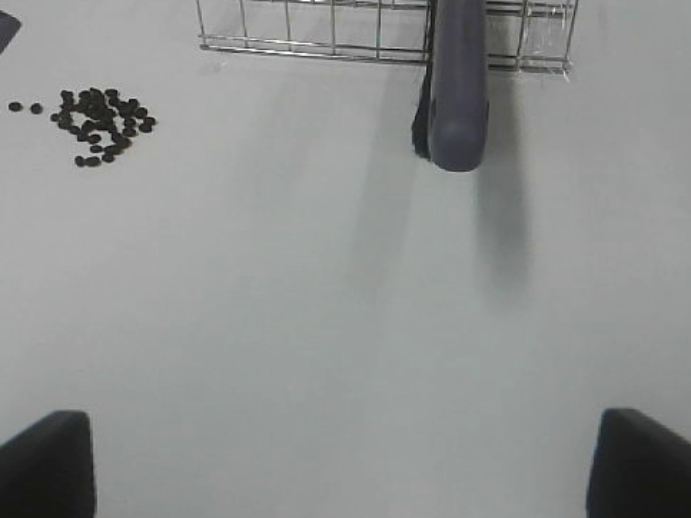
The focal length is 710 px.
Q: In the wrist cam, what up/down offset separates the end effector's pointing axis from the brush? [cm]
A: 5 up
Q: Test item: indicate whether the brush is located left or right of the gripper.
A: right
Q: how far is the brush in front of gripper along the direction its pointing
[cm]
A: 26
